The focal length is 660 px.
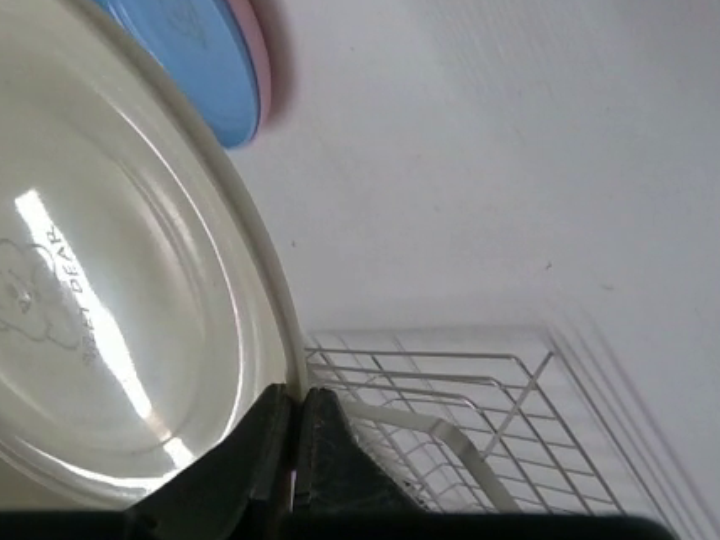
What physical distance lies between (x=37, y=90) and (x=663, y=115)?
9.94 inches

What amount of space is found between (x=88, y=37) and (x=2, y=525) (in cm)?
11.9

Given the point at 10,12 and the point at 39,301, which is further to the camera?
the point at 39,301

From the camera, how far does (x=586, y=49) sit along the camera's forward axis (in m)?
0.302

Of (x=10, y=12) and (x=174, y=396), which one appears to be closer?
(x=10, y=12)

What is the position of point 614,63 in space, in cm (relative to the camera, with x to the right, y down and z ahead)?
(10.9, -8.8, 29.7)

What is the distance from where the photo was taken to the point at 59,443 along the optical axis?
0.667 feet

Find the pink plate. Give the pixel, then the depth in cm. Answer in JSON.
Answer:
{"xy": [258, 42], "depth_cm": 43.9}

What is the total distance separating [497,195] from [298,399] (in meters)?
0.292

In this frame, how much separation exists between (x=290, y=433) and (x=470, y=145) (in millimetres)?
302

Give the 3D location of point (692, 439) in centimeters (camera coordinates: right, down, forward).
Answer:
(21.1, 10.8, 42.1)

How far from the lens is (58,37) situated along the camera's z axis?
13.6 cm

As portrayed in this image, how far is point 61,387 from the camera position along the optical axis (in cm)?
19.3

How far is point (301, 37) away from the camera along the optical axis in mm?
429

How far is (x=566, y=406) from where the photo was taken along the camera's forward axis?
494mm

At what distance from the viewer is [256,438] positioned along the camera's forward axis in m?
0.105

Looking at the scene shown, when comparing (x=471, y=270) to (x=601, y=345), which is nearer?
(x=601, y=345)

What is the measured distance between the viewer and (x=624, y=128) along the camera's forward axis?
314 mm
